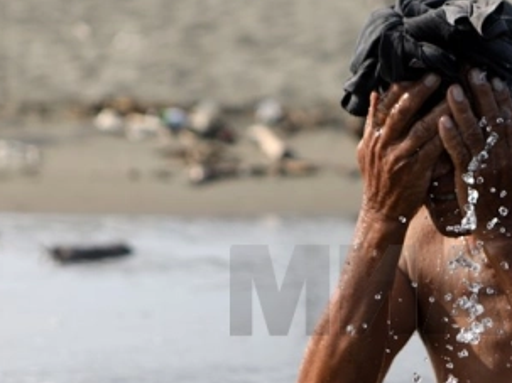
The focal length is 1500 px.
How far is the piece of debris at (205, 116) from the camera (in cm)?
991.4
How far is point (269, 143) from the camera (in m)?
9.664
